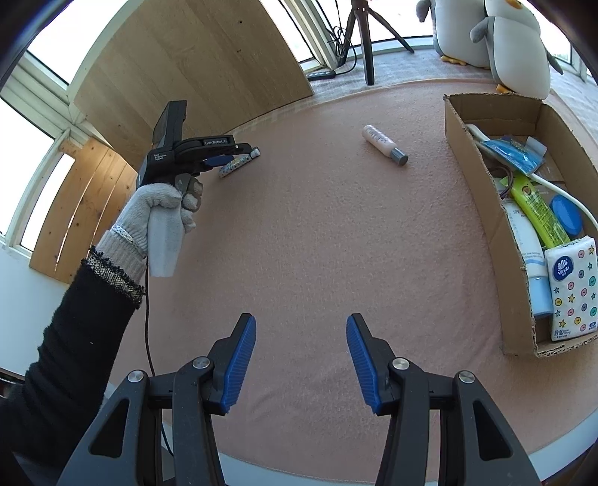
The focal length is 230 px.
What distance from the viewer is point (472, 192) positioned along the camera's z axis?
0.179 metres

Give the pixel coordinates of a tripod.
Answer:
[364,41]

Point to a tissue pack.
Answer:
(572, 292)

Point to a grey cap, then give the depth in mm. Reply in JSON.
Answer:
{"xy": [400, 157], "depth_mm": 222}

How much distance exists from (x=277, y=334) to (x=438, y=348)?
0.157 metres

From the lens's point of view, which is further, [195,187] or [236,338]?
[195,187]

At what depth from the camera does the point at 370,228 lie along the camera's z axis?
0.226m

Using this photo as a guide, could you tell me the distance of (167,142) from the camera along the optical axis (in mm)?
228

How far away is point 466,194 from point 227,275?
299 mm

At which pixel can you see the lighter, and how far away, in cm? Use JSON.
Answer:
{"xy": [239, 163], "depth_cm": 36.0}

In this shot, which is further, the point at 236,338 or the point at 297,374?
the point at 297,374

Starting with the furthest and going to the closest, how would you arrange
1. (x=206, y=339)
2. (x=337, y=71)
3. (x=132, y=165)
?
(x=132, y=165) → (x=337, y=71) → (x=206, y=339)

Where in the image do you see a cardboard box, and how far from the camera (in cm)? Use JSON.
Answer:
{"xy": [471, 157], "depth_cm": 15.3}

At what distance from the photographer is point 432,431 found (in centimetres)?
13.2

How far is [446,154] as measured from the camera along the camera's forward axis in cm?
21.1

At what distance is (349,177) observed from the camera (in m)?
0.258

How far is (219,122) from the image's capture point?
42.5 centimetres

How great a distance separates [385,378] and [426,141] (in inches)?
10.97

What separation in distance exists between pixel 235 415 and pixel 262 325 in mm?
117

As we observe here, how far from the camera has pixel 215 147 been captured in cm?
25.6

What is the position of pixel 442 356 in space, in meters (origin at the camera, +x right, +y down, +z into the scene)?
(0.120, 0.081, 0.155)

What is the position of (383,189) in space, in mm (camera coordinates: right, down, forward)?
(92, -77, 234)

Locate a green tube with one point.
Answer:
[538,209]
